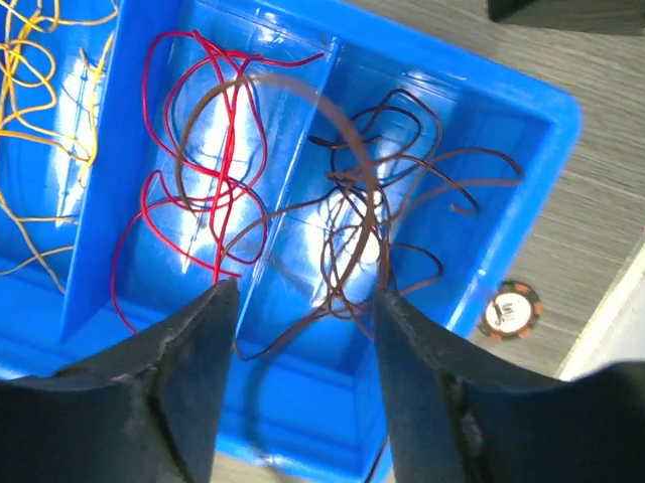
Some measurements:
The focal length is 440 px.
Question: Which object has the greater depth, the spot at (570,312) or the spot at (225,429)?
Answer: the spot at (570,312)

Question: For this image, determine the depth of the spot at (641,108).
Answer: 9.2 inches

Question: From where this photo was taken, how far away is the spot at (420,152)?
Answer: 9.3 inches

Question: Tell me the distance from the viewpoint to the spot at (41,158).
Answer: 9.5 inches

